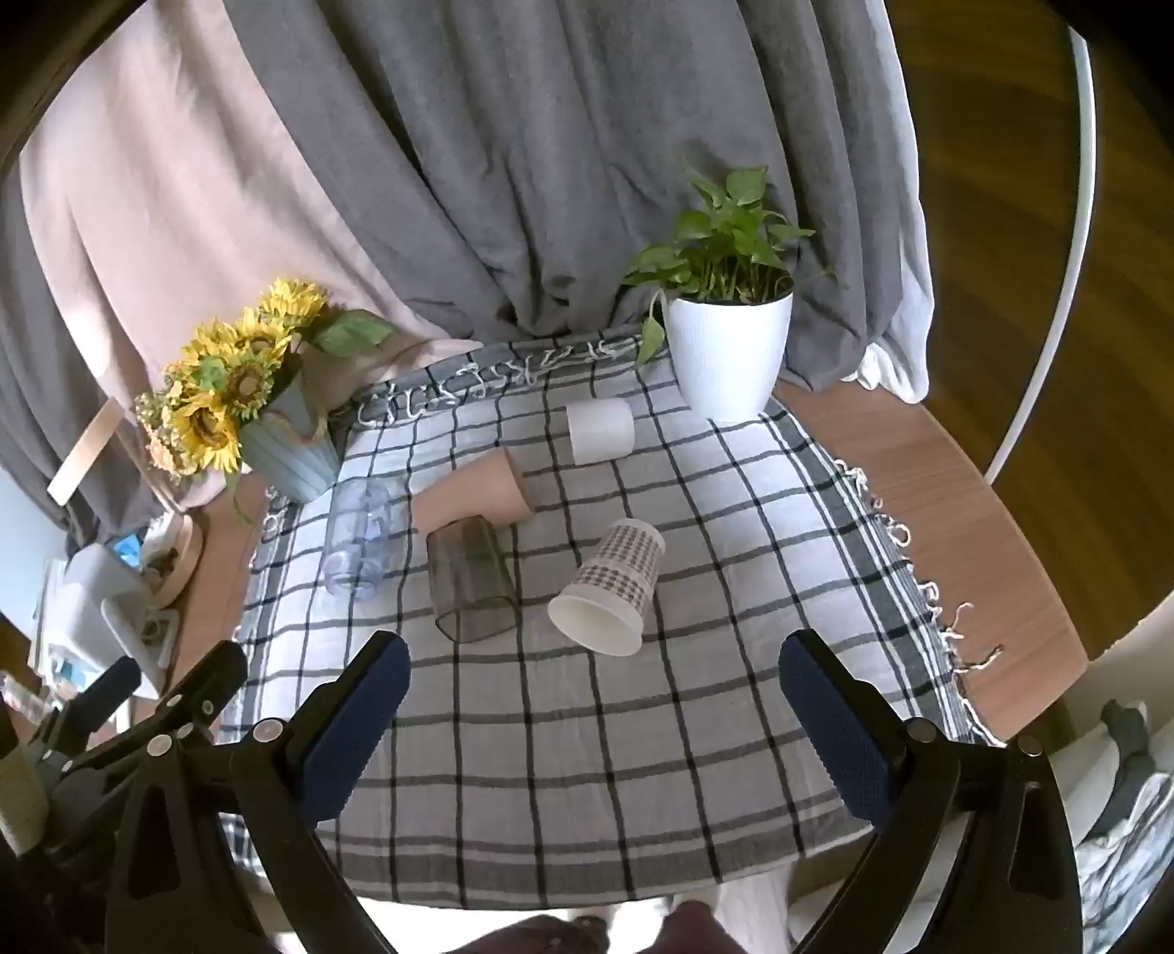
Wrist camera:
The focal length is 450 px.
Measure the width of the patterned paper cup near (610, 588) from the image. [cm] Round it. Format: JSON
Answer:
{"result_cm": 6}
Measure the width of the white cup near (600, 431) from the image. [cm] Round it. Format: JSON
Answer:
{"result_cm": 7}
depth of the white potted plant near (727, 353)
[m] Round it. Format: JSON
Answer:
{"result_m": 0.42}
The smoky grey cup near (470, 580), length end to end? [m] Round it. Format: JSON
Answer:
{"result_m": 0.11}
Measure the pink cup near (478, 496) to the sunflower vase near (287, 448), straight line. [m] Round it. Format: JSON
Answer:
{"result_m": 0.29}
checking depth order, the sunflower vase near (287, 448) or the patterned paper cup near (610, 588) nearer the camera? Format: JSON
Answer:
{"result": "patterned paper cup"}
